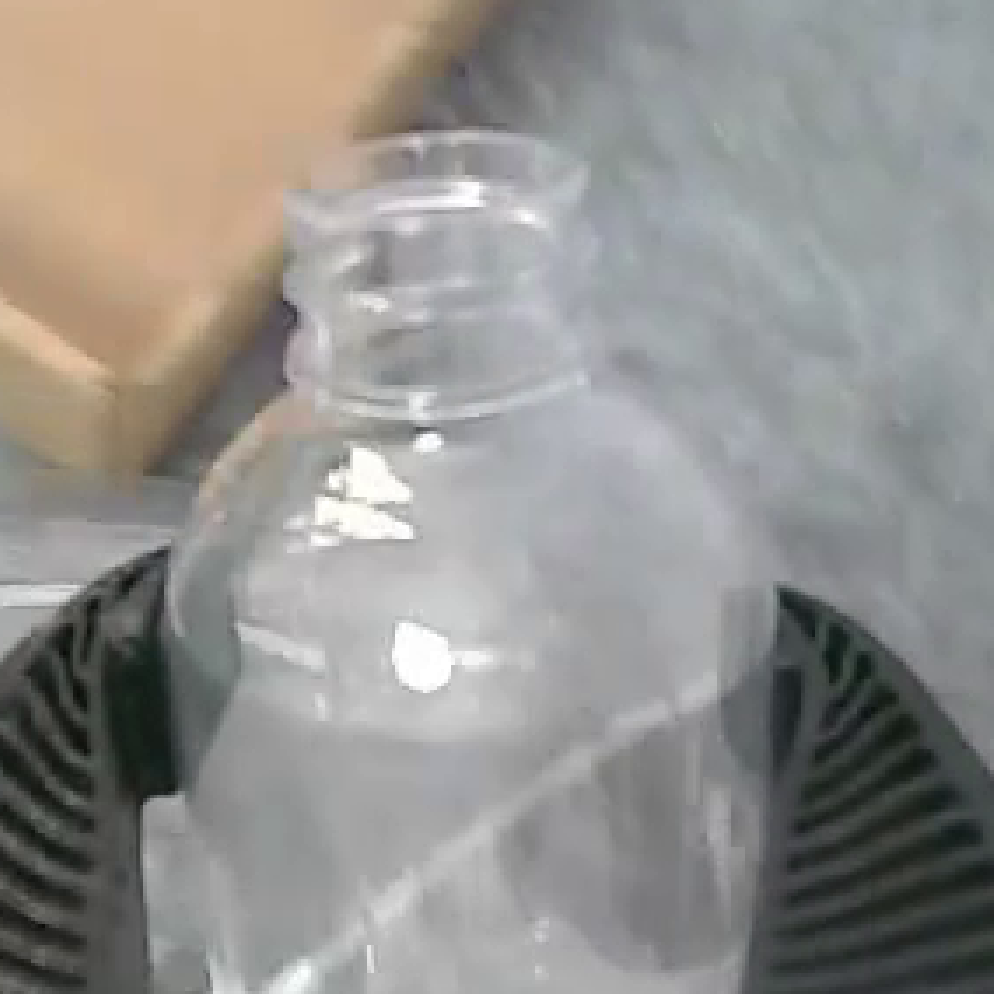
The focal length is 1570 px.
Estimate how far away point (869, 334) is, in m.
0.299
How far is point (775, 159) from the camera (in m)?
0.310
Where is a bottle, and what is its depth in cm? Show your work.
Pixel: (474, 610)
Edge pixels: (169, 665), (764, 665)
Size in the image = 764 - 169 = 595 px
Actual size ≈ 4.6 cm
Depth = focal length · actual size / size in the image = 1570 · 4.6 / 595 = 12.1 cm
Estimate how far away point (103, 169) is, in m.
0.283
